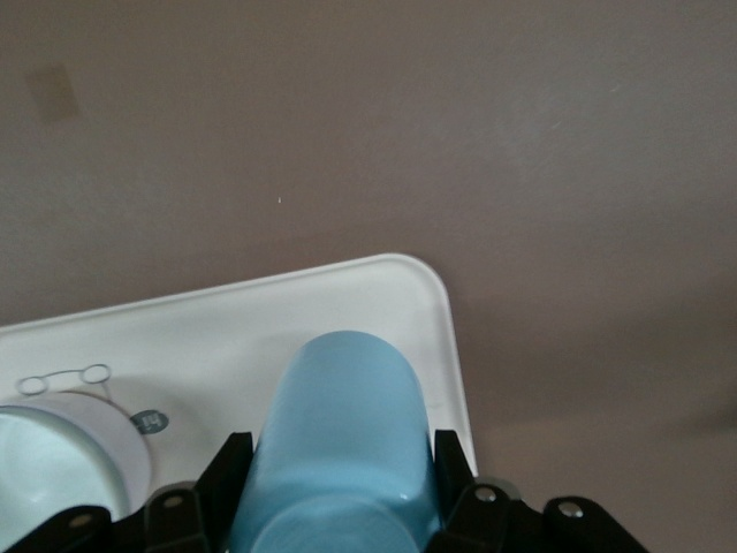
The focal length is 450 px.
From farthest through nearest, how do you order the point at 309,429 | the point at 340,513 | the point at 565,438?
1. the point at 565,438
2. the point at 309,429
3. the point at 340,513

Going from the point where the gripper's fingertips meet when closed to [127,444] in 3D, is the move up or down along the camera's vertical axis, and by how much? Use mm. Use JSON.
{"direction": "down", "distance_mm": 33}

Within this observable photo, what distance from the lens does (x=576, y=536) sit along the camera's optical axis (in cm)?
9.5

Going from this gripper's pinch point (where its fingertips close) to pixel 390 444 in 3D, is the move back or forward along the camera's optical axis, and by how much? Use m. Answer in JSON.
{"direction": "back", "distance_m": 0.037}

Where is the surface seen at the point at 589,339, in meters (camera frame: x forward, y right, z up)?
(0.283, 0.138, -0.037)

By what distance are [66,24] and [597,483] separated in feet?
1.420

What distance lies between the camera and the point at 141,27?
0.254m

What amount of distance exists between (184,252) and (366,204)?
115mm

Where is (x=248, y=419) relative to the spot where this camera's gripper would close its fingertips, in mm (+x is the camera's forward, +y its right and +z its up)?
(121, -69, -26)

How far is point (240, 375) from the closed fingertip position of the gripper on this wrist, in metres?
0.138

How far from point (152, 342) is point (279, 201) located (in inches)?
4.70

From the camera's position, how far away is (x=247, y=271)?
10.79 inches

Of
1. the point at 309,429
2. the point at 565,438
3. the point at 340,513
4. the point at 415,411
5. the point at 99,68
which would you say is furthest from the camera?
the point at 565,438

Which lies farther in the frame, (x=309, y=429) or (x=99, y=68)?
(x=99, y=68)

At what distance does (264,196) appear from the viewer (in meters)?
0.268

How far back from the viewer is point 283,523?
0.109 m

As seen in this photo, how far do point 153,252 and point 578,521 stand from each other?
0.851 feet

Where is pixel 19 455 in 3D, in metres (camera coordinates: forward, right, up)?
(0.267, -0.213, -0.105)

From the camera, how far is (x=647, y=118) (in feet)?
0.870

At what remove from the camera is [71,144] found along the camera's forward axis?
263mm

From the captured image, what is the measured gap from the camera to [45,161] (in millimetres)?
264

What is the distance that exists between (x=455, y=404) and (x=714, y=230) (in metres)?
0.194

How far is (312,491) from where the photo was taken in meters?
0.112

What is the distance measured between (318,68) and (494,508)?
24.2 centimetres

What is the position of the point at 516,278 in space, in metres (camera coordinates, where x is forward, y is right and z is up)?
(0.277, 0.090, 0.002)

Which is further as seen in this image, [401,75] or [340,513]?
[401,75]

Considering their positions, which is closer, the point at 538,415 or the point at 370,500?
the point at 370,500
